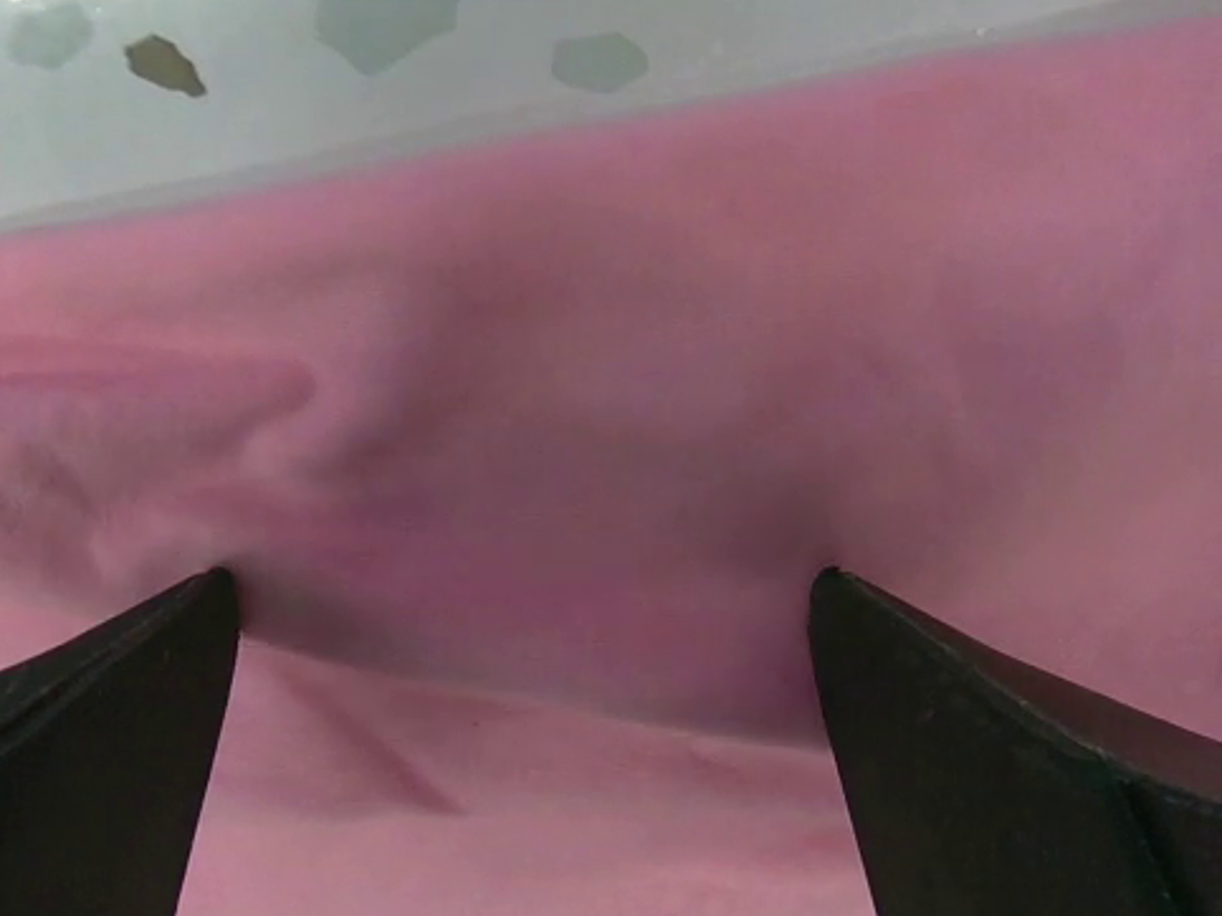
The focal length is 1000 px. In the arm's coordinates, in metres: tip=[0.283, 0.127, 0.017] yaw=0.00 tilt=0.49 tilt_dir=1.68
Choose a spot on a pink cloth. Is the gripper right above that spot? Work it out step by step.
Pink cloth: pixel (530, 418)
Going straight down, the gripper lands at: (524, 584)
Offset right in the picture ≈ 0.001 m
Offset up in the picture ≈ 0.027 m
Picture right, in the arm's axes = (cos(yaw), sin(yaw)) = (cos(0.00), sin(0.00)) = (1.000, 0.000)
Picture up, in the arm's axes = (-sin(yaw), cos(yaw)) = (0.000, 1.000)
Move = offset right · picture right + offset up · picture up = 0.001 · (1.000, 0.000) + 0.027 · (0.000, 1.000) = (0.001, 0.027) m
Goal = tip + move = (0.283, 0.127) + (0.001, 0.027) = (0.284, 0.154) m
Distance to move = √(0.001² + 0.027²) = 0.027 m
Lined up (within 0.02 m)? 0.027 ≥ 0.02, so no
